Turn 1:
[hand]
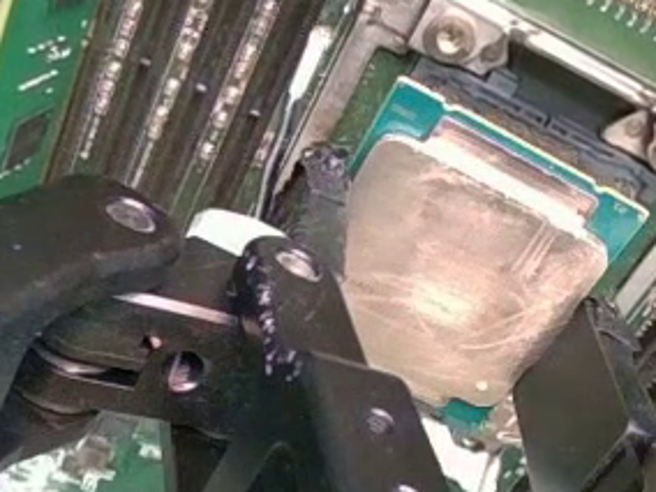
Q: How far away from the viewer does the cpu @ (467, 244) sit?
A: 14 centimetres
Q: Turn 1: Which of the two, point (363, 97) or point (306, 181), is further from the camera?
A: point (363, 97)
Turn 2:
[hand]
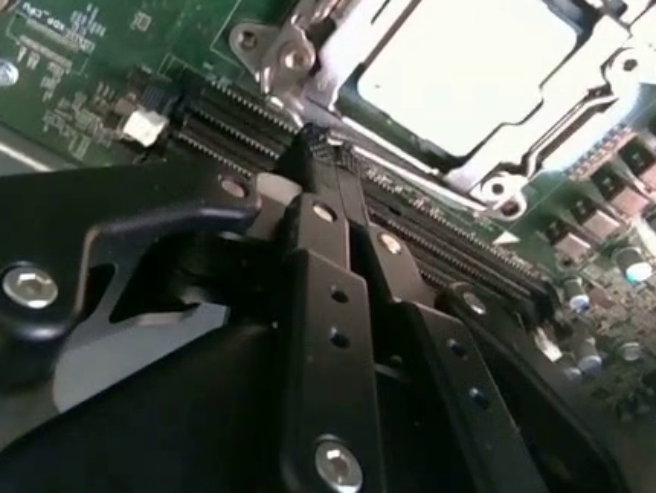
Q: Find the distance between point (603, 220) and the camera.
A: 18 centimetres
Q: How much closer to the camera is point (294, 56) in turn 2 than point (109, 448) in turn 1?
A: 6 centimetres
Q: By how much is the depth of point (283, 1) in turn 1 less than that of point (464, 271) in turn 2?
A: 5 centimetres
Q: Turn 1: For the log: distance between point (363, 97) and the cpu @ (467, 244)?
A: 4 centimetres
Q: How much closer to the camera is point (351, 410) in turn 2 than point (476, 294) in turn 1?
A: 7 centimetres
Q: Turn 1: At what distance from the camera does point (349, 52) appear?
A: 16 centimetres
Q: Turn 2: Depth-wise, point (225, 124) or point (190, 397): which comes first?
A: point (190, 397)
